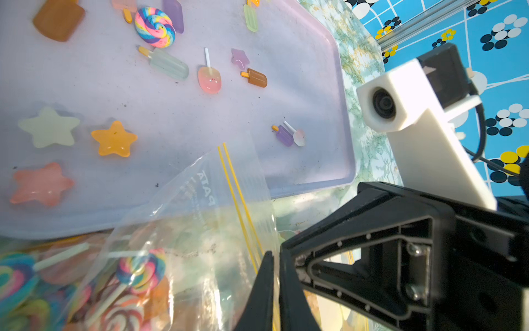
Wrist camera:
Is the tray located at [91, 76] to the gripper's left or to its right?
Left
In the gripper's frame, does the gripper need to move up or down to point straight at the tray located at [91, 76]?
Up
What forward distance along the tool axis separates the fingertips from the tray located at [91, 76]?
6.8 cm
